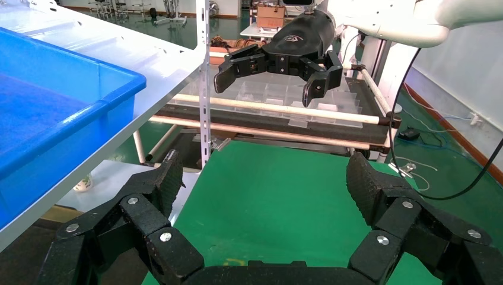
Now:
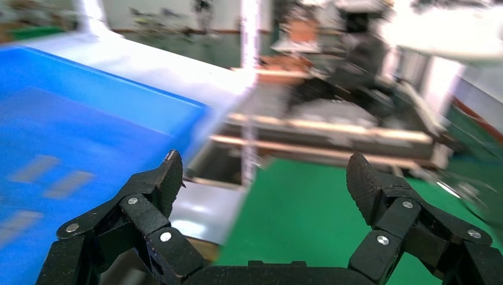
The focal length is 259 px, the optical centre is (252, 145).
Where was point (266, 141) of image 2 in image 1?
[227, 125]
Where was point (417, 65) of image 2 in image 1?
[376, 54]
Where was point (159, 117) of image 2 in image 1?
[95, 90]
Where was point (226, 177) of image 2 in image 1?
[188, 162]
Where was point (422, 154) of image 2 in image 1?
[377, 137]
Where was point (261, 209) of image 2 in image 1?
[216, 190]
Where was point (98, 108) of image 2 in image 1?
[25, 80]
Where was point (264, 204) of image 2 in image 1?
[219, 185]
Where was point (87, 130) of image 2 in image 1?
[9, 103]
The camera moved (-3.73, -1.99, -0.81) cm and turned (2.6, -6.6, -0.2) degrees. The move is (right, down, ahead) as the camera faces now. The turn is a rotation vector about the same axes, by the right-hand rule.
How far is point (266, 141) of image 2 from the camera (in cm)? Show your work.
Same point in image 1: (227, 125)
Lens distortion: small
Without the rotation = (227, 125) rotated by (-2.6, 6.6, 0.2) degrees = (257, 137)
Shift in x = 257 - 266 = -9 px, too small to triangulate
Depth: about 104.3 cm
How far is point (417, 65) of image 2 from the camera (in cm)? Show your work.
Same point in image 1: (376, 54)
Lens distortion: small
Without the rotation = (376, 54) rotated by (-2.6, 6.6, 0.2) degrees = (413, 62)
Shift in x = 413 - 417 = -4 px, too small to triangulate
Depth: about 177.2 cm
